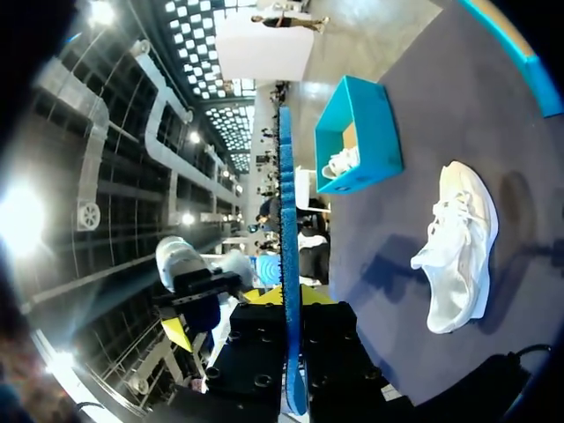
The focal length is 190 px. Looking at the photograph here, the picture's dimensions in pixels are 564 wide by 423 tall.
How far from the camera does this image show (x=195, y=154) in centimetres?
693.7

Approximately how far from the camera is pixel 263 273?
3256mm

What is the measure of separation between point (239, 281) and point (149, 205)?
6.23 metres

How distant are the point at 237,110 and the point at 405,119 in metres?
8.17

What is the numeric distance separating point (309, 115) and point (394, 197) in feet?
15.11

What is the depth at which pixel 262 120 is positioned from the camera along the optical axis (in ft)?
22.84

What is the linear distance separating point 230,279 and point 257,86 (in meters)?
8.41

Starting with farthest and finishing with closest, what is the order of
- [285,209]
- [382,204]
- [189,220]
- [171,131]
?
1. [189,220]
2. [171,131]
3. [382,204]
4. [285,209]

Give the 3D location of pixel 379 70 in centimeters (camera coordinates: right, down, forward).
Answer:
(93.7, -161.5, 140.2)

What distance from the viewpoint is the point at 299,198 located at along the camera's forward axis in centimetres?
204.1

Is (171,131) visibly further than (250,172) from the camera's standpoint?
No

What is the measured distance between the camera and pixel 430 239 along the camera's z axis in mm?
224

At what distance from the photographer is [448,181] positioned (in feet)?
0.73

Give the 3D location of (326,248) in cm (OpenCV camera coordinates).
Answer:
(30.6, 30.8, 172.7)

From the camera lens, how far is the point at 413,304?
0.36 meters

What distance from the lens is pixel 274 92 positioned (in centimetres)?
657.9

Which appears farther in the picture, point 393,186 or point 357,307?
point 357,307

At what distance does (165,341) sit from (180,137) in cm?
753.3

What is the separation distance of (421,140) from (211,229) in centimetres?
827.6

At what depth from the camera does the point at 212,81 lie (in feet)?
16.74

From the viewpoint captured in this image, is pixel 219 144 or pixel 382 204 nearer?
pixel 382 204

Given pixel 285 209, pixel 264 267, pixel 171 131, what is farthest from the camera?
pixel 171 131

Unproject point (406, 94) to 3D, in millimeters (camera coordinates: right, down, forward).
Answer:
(300, -326, 347)
